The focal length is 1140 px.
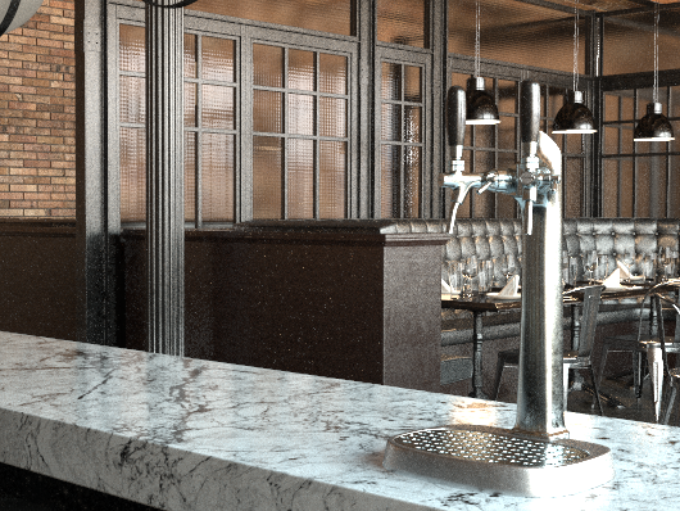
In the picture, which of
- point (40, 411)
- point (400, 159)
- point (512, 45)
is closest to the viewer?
point (40, 411)

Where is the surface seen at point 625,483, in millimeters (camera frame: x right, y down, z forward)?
(372, 298, 1515)

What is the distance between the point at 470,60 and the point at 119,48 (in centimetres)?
345

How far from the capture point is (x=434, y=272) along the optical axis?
18.0 feet

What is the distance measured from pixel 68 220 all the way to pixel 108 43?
1.41 metres

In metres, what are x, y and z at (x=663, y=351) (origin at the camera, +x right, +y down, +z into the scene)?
(1.59, 0.47, 5.72)

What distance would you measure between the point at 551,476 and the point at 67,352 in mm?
1686

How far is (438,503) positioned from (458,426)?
32cm

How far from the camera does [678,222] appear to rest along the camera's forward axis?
9.66 meters

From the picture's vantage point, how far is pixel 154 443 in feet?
5.68

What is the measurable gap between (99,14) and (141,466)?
5129 mm

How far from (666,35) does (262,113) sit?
4386mm

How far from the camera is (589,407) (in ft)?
24.3

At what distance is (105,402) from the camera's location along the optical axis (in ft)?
6.86

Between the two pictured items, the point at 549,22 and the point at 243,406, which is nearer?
the point at 243,406

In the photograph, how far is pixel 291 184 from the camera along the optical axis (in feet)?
25.3

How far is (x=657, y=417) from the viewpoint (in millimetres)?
6984

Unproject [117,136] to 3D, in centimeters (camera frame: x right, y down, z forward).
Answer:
(-130, -69, 658)

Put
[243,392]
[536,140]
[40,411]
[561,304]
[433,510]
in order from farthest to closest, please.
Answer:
[243,392] > [40,411] > [561,304] > [536,140] > [433,510]

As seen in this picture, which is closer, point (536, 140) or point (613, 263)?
point (536, 140)

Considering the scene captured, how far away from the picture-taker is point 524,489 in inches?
56.4

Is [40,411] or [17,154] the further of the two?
[17,154]

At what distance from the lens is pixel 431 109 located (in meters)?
8.78
